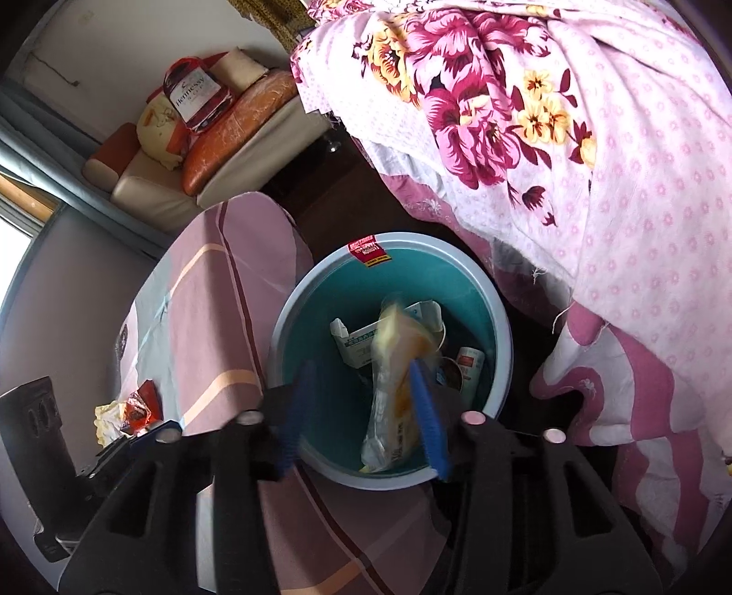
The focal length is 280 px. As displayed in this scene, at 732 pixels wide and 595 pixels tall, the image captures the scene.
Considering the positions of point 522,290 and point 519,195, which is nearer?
point 519,195

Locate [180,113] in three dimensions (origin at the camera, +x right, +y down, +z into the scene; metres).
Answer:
(-0.853, -0.860, 0.914)

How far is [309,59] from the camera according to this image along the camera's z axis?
37.2 centimetres

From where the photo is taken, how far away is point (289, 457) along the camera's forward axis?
0.07 m

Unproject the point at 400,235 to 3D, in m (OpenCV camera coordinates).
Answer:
(0.037, -0.058, 0.265)

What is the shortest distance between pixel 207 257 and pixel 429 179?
35.1cm

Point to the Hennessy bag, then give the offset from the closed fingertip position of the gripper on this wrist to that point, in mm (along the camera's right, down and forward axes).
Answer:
[195, 99], offset (-767, -939, 758)

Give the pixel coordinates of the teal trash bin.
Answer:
(316, 293)

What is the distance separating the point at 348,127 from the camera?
40.4 cm

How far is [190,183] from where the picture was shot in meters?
0.93

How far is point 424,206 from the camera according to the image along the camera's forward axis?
0.52m

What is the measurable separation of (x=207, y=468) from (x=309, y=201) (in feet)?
3.86

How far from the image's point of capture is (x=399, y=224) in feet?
2.87

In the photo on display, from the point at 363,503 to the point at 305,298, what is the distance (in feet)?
0.75

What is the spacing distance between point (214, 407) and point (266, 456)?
20.9 centimetres

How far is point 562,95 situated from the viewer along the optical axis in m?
0.10

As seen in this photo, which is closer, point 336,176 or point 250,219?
point 250,219

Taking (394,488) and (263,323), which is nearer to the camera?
(394,488)

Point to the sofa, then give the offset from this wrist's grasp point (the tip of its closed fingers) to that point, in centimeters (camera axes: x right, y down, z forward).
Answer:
(219,151), offset (-55.0, -59.3, 75.4)

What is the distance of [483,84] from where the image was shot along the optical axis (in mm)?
144
